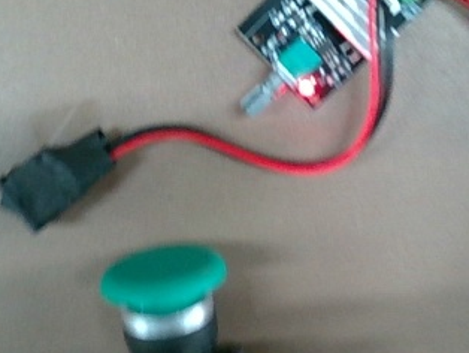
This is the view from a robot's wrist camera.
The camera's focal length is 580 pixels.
I need to know which is nearer the camera, the point at (236,323) or the small circuit board at (335,21). Reply in plain English.
Of the point at (236,323) and the small circuit board at (335,21), the shallower in depth is the small circuit board at (335,21).
Measure the straight-line distance from the small circuit board at (335,21) to the green button at (173,337). (Unit: mm) Reply in plain English.
The estimated distance from the green button at (173,337) to the small circuit board at (335,21) is 106 mm.
Distance of the green button at (173,337) from the lens? (Unit: mm) Reply in plain English.
The camera is separated from the green button at (173,337) by 174 mm.
Give me the depth of the point at (354,250). (Unit: mm) Reply in plain English.
The distance between the lens and the point at (354,250) is 193 mm.
What's the range from the camera to the point at (445,344)? (Unit: mm) Reply in plain English.
Along the camera's viewing axis, the point at (445,344) is 196 mm out.
distance from camera to the point at (238,65)? (Unit: mm) Reply in plain English.
From the lens, the point at (238,65) is about 186 mm away.
Camera distance of the point at (381,217)? (Unit: mm) Reply in plain English.
From the viewpoint of this photo, the point at (381,217) is 191 mm away.
In this picture, how far from the camera is the point at (252,157)? (Unit: mm) Reply in plain English.
From the look of it, the point at (252,157) is 187 mm from the camera.
